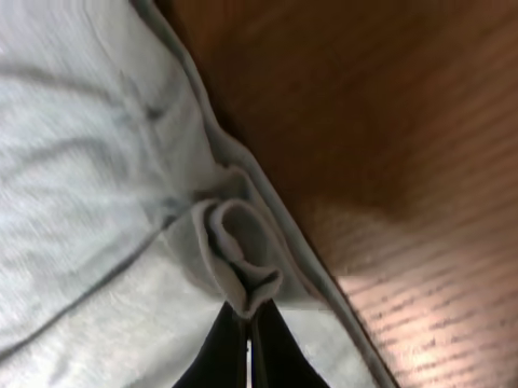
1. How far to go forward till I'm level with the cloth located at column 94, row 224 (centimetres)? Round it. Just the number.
3
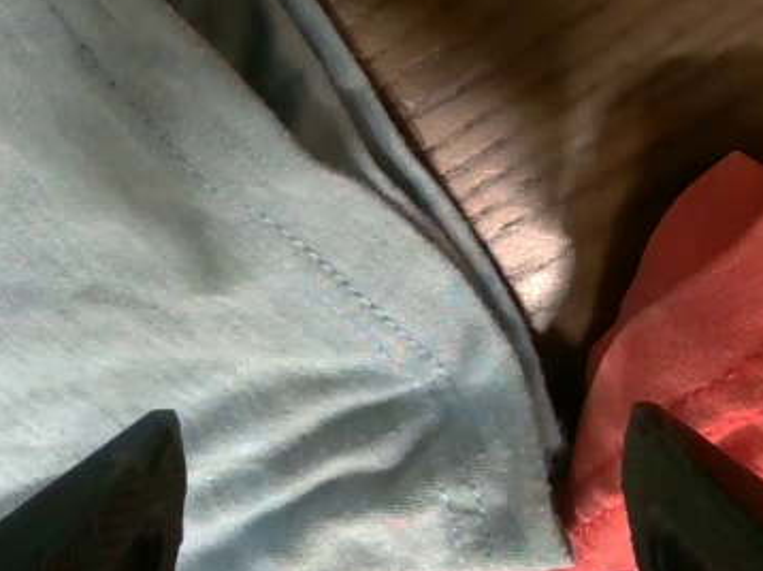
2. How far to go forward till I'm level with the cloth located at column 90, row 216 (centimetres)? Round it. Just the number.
3
